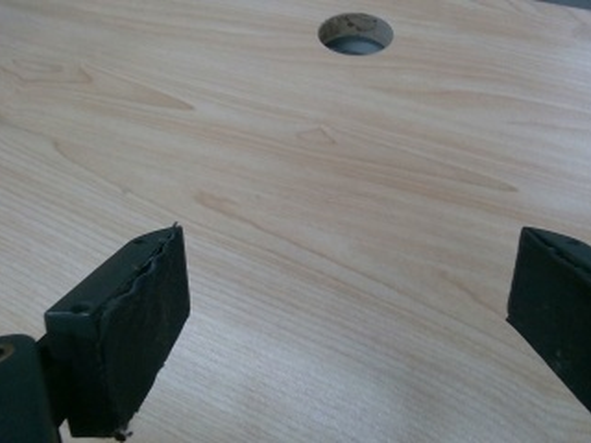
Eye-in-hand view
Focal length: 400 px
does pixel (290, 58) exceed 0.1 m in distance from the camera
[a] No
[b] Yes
b
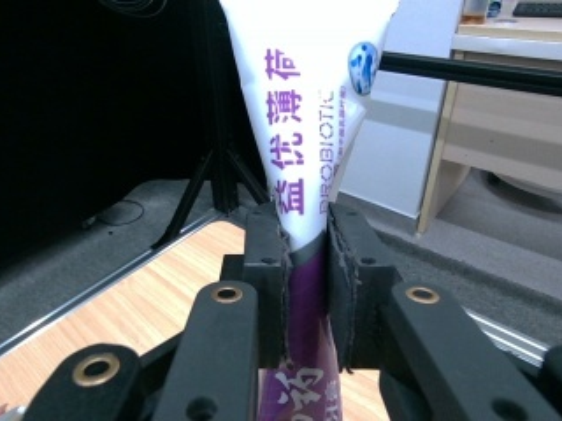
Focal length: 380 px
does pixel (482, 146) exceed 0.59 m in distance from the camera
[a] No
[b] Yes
b
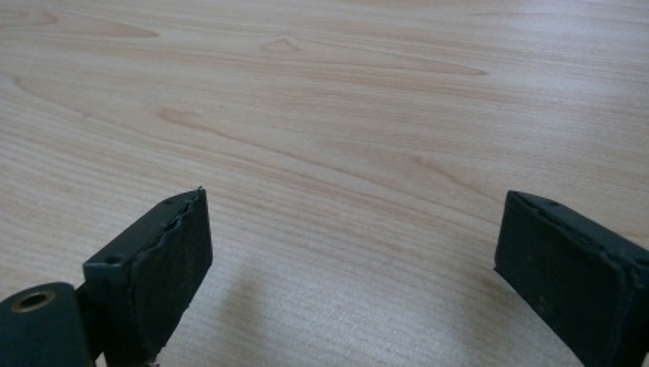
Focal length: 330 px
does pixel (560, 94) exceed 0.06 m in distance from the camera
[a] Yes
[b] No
a
